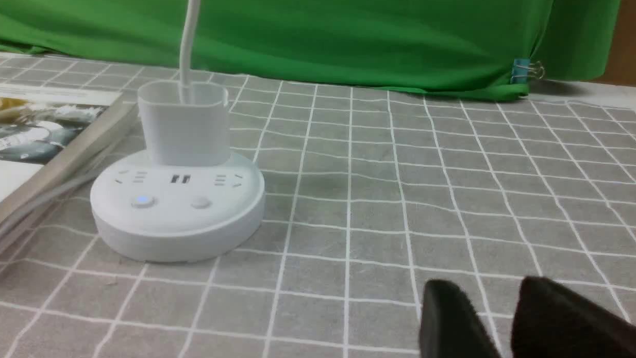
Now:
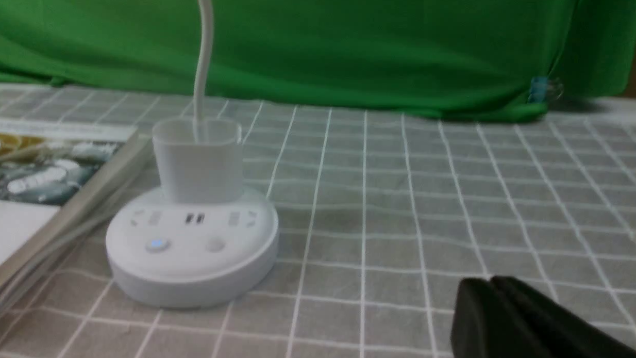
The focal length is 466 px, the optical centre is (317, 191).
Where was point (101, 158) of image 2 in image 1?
[84, 120]
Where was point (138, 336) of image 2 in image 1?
[125, 286]
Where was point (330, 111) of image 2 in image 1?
[316, 87]
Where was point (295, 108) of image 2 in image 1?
[281, 83]
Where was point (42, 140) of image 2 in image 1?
[24, 102]
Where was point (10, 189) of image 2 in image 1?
out of view
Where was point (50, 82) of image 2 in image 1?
[30, 51]
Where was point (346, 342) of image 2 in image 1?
[331, 295]
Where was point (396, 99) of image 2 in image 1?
[382, 76]
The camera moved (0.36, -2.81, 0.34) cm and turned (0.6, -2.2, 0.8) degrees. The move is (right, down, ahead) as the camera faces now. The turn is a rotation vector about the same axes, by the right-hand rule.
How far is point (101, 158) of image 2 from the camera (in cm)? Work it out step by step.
In image 1: (84, 120)
Lens distortion: small
Without the rotation = (84, 120) rotated by (-0.6, 2.2, -0.8) degrees = (105, 129)
Parallax in y = 129 - 158 = -29 px
Pixels from centre = 129 - 191 = -62 px
Depth = (focal length * move down - pixels from centre * move ahead) / parallax = (466 * (-2.81) - (-62) * 0.34) / (-29) = (-1309.46 - (-21.08)) / (-29) = -1288.38 / (-29) = 44.4 cm
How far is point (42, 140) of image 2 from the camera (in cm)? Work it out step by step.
In image 1: (24, 102)
Lens distortion: small
Without the rotation = (24, 102) rotated by (-0.6, 2.2, -0.8) degrees = (48, 113)
Parallax in y = 113 - 140 = -27 px
Pixels from centre = 113 - 191 = -78 px
Depth = (focal length * move down - pixels from centre * move ahead) / parallax = (466 * (-2.81) - (-78) * 0.34) / (-27) = (-1309.46 - (-26.52)) / (-27) = -1282.94 / (-27) = 47.5 cm
